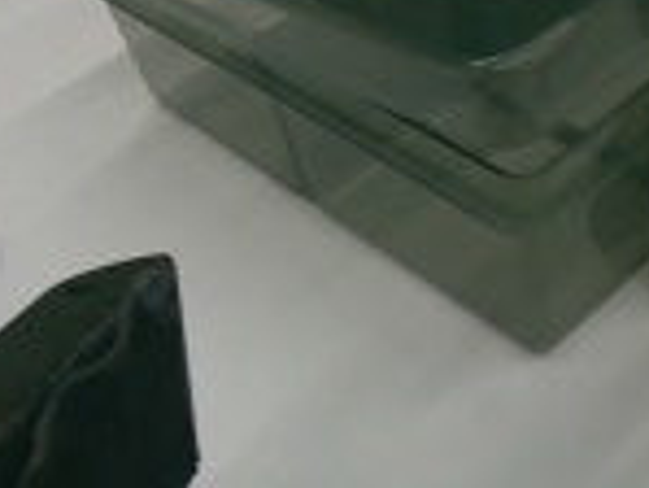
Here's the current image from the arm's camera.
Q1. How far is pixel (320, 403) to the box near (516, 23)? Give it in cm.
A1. They're about 7.3 cm apart.

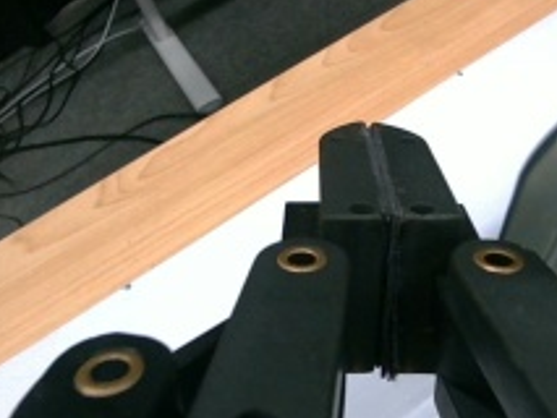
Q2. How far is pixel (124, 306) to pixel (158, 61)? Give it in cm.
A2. They're about 143.8 cm apart.

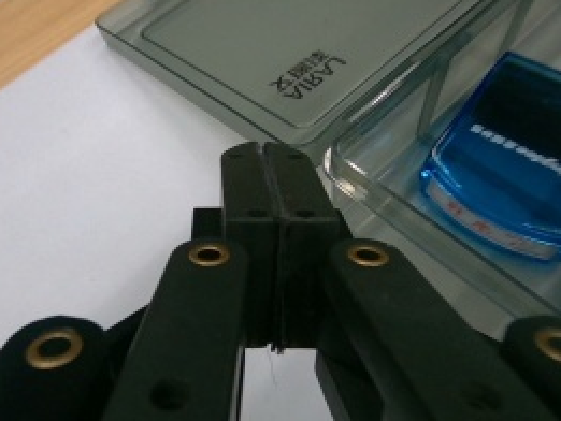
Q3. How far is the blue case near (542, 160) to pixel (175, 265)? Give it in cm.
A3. They're about 11.7 cm apart.

